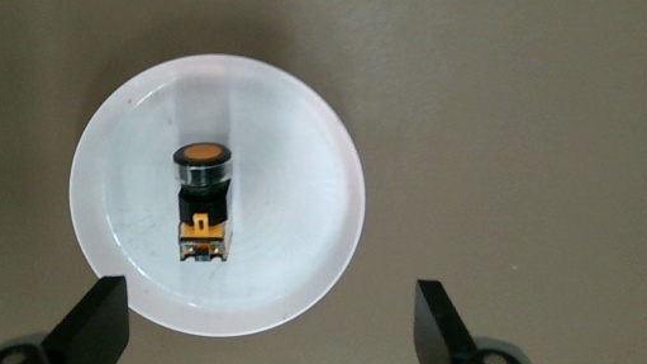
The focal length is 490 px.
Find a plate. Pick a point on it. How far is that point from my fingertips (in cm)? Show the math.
Where the fingertips would meet: at (276, 292), depth ≈ 16.4 cm
Plate: at (294, 187), depth ≈ 32.1 cm
Forward = object depth - fingertip depth = 32.1 - 16.4 = 15.7 cm
Right of the fingertips ≈ 0.2 cm
Down from the fingertips ≈ -1.2 cm
Total distance = √(forward² + right² + down²) = √(15.7² + 0.2² + (-1.2)²) = 15.7 cm
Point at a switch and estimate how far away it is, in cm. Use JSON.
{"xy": [201, 187], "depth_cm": 28.5}
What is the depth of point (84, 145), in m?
0.307
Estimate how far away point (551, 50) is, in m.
0.316
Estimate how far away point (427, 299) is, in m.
0.133
